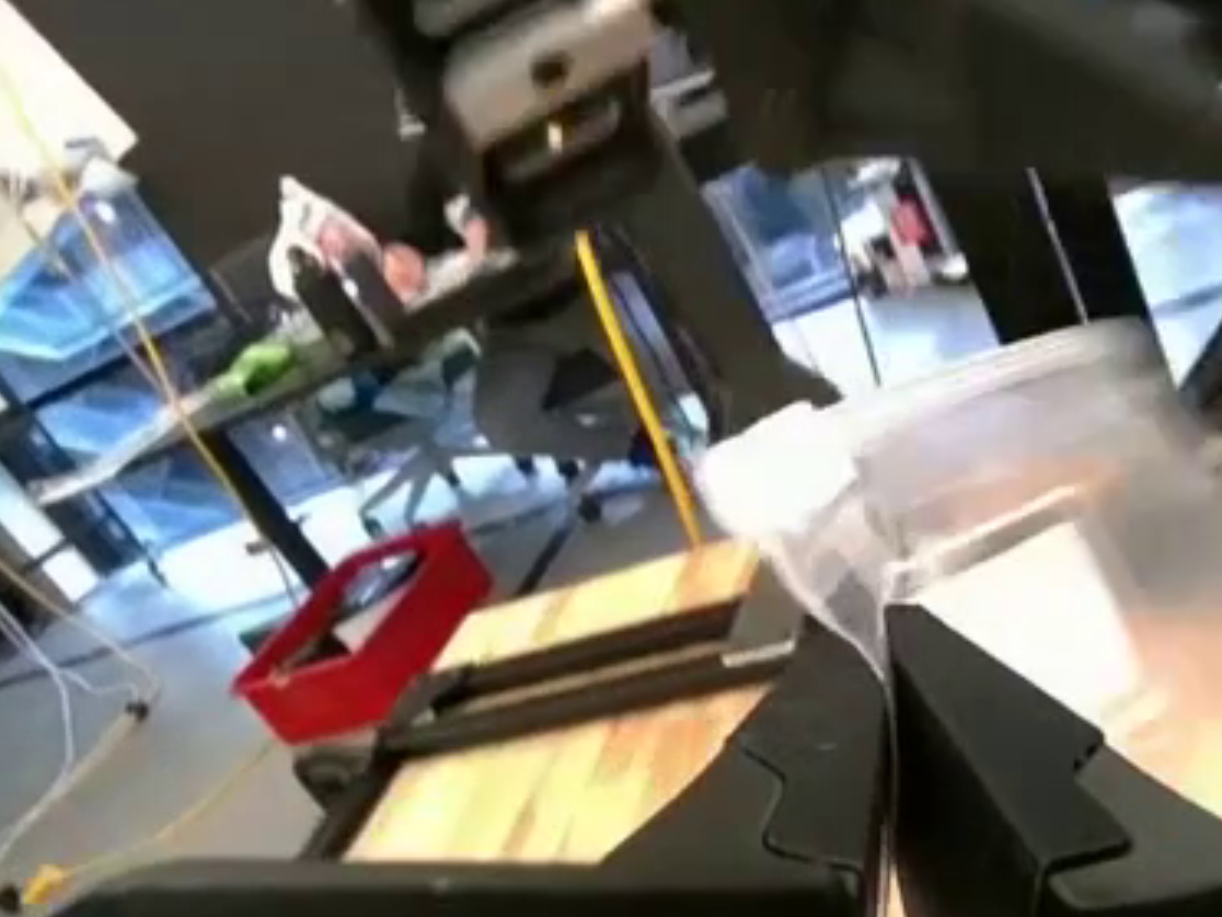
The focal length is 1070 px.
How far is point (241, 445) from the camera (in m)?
2.629
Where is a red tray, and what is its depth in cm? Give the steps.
Position in the image: (323, 698)
Edges: (277, 730), (462, 530)
Size in pixels = √((462 - 277)² + (730 - 530)²) = 272 px
Actual size ≈ 63.4 cm
Distance = focal length × actual size / size in pixels = 1070 × 63.4 / 272 = 249.4 cm
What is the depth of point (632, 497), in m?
2.870
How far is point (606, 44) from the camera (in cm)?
16.0
